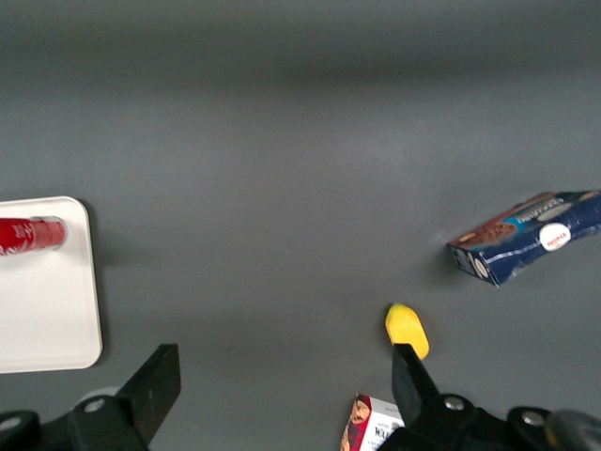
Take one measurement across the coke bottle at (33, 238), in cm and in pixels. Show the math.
True size ≈ 4.3 cm
Edges: (33, 219), (33, 250)
Size in pixels = 250 − 219 = 31 px
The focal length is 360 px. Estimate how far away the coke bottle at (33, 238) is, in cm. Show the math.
Distance from the camera = focal length × true size / size in pixels = 360 × 4.3 / 31 = 49.9 cm
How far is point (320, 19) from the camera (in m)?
0.52
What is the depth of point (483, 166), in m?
0.52
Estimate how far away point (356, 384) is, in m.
0.54
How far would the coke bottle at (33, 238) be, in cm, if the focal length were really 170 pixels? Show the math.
Distance from the camera = focal length × true size / size in pixels = 170 × 4.3 / 31 = 23.6 cm
